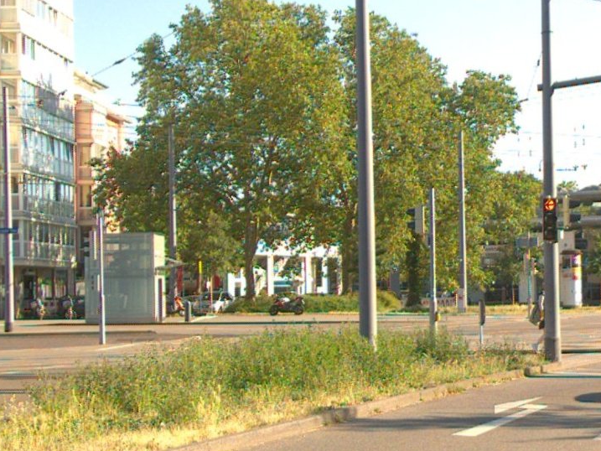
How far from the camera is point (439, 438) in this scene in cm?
1308

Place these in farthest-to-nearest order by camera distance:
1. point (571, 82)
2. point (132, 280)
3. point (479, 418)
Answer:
point (132, 280)
point (571, 82)
point (479, 418)

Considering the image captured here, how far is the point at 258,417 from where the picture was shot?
14244 mm

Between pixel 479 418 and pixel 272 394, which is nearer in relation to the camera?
pixel 479 418

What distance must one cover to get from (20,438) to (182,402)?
2.13m

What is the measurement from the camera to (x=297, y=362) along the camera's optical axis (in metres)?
18.0

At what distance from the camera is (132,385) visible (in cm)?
1685

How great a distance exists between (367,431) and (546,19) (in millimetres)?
15111

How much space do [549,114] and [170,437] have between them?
16387mm

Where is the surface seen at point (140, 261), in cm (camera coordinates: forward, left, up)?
(6754, 773, -173)

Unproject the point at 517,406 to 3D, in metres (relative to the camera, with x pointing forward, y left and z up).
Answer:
(16.33, -2.65, -2.12)

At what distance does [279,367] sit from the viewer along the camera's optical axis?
1793cm

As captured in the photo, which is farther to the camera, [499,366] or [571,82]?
[571,82]

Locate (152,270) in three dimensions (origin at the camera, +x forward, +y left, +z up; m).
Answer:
(67.49, 7.15, -2.12)

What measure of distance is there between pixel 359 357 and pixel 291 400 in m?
2.02

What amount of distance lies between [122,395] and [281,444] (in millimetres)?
4514

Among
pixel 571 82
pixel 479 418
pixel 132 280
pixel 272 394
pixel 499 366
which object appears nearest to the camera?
pixel 479 418

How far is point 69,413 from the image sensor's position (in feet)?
47.2

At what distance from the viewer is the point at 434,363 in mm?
20951

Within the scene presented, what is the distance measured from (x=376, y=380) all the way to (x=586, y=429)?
5.34 meters

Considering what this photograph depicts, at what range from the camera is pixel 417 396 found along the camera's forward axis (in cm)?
1710

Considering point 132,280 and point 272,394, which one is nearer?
point 272,394

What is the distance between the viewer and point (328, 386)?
1880 centimetres
